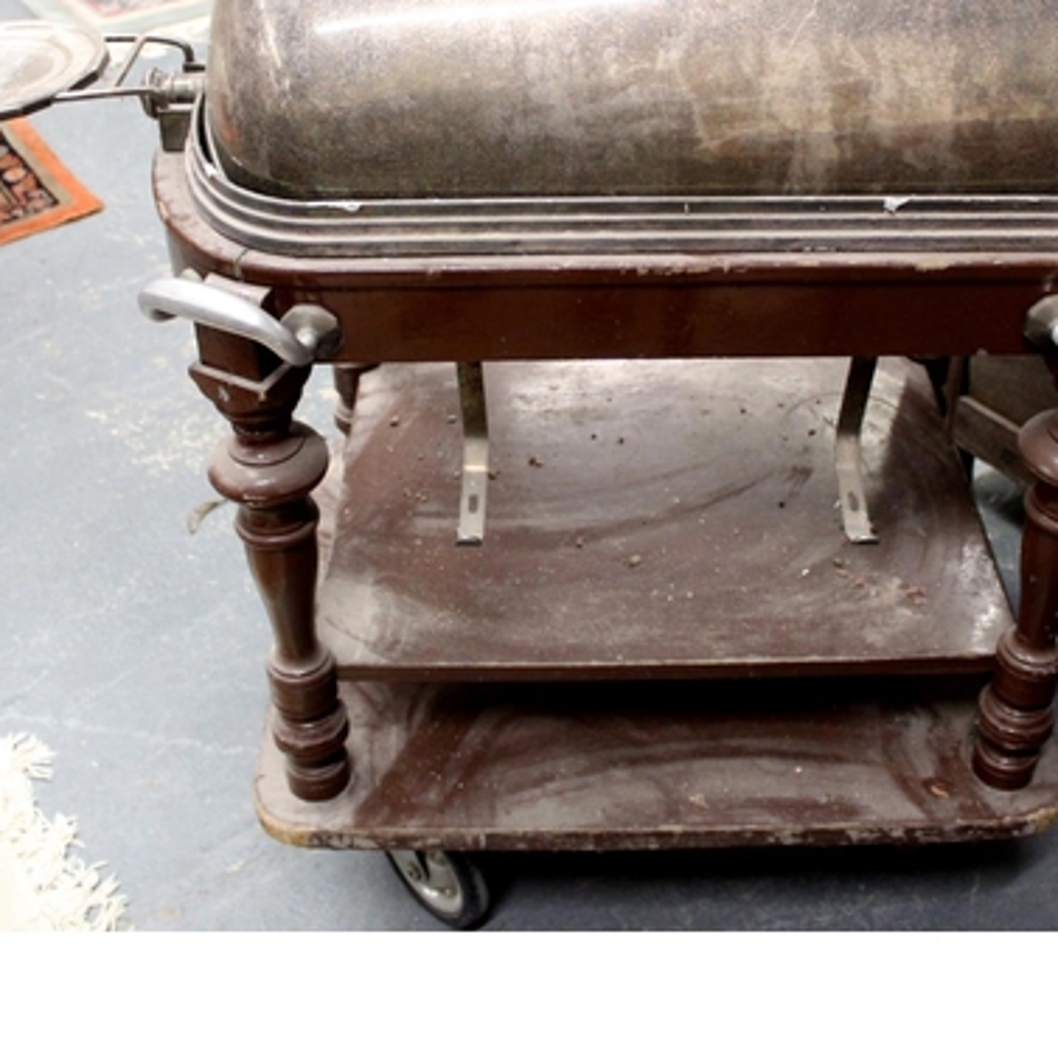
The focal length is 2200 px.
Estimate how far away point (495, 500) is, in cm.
233.4
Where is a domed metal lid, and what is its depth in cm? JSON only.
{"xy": [677, 21], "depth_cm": 184.7}
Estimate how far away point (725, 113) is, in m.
1.84
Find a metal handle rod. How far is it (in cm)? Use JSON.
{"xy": [242, 318], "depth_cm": 182.5}
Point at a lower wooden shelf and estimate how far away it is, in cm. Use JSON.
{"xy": [655, 767], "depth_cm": 223.3}
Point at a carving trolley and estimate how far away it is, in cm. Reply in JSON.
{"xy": [655, 324], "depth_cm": 191.3}
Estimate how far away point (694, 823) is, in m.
2.17
